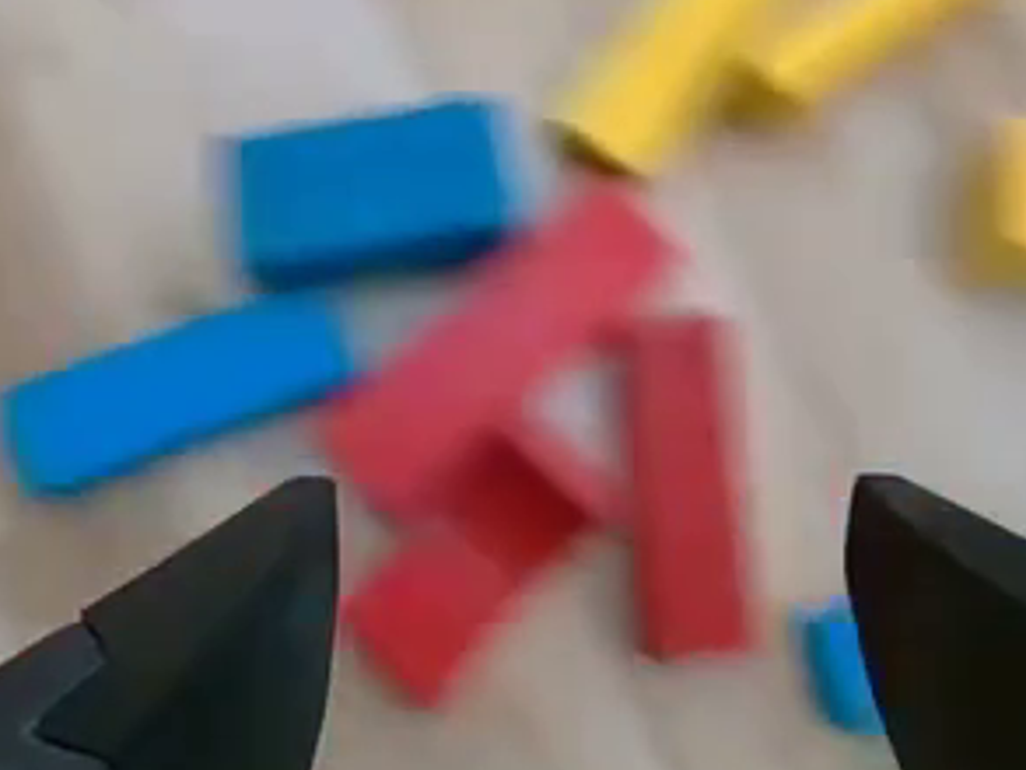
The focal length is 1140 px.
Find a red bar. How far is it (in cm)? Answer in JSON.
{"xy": [555, 292], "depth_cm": 25.7}
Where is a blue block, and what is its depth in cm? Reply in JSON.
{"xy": [250, 362], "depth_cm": 25.0}
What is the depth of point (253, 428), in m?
0.265
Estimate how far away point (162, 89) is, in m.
0.279
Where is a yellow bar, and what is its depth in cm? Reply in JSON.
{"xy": [642, 99], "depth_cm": 26.6}
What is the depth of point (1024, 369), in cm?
27.7
